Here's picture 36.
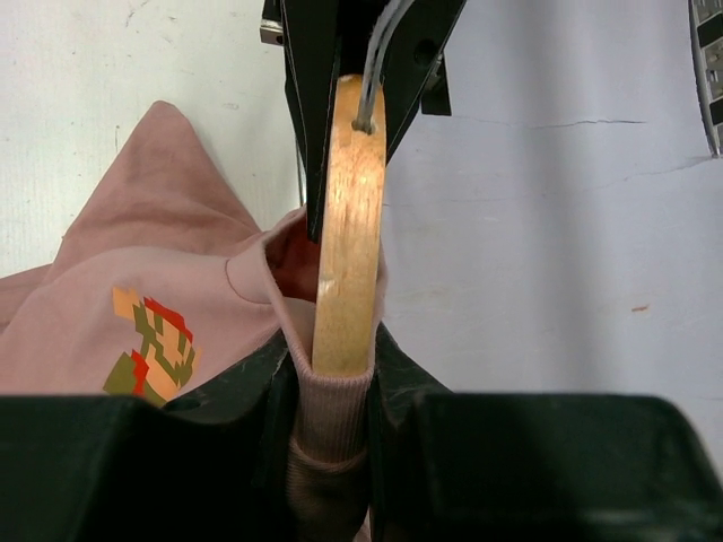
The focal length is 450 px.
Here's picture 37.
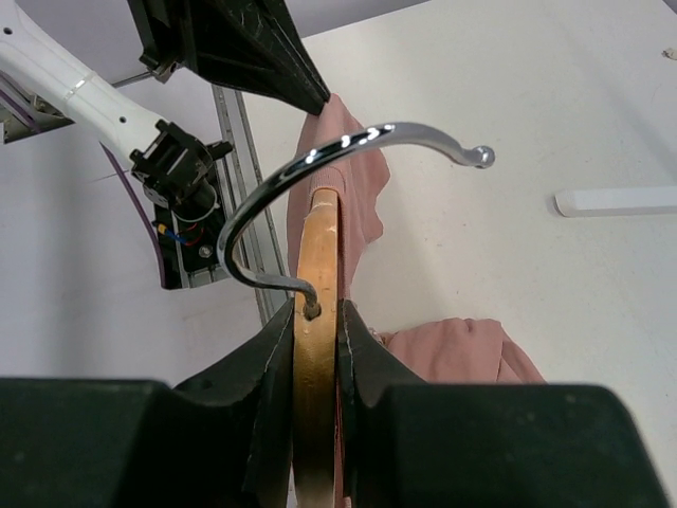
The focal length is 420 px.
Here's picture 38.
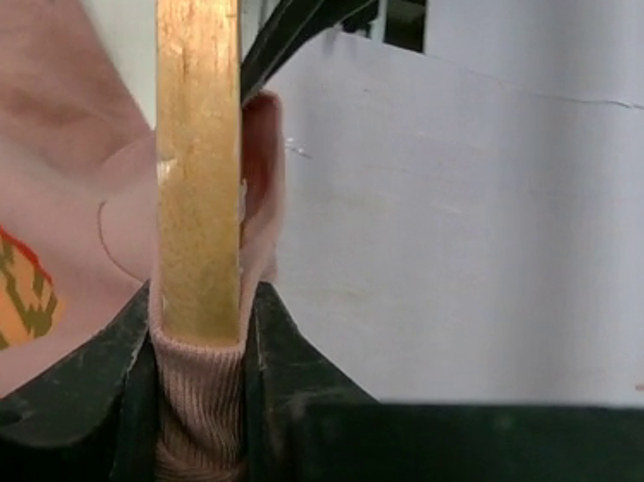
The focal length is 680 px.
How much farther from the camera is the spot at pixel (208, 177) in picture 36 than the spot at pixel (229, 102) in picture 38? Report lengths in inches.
11.6 inches
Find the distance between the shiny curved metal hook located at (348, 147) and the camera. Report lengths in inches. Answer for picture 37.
3.5 inches
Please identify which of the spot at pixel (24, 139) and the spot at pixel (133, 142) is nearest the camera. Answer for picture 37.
The spot at pixel (133, 142)
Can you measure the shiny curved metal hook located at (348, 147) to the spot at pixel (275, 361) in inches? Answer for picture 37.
1.9 inches
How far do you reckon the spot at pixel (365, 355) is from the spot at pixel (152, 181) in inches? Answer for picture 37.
17.8 inches
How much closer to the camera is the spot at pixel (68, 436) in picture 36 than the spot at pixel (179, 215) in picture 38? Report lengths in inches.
2.2 inches
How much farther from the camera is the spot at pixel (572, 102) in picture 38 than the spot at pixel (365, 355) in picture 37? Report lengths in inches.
18.6 inches
